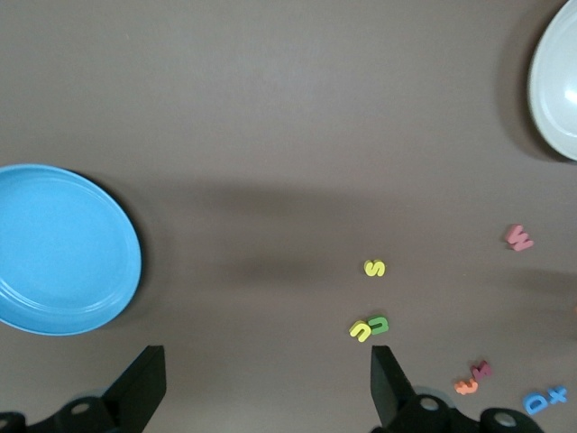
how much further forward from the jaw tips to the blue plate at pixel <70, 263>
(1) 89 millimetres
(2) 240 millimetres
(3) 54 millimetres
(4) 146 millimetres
(2)
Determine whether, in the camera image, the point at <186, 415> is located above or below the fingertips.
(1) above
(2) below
(2)
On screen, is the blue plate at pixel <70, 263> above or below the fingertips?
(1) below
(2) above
(2)
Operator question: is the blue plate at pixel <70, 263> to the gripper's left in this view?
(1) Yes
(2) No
(1)
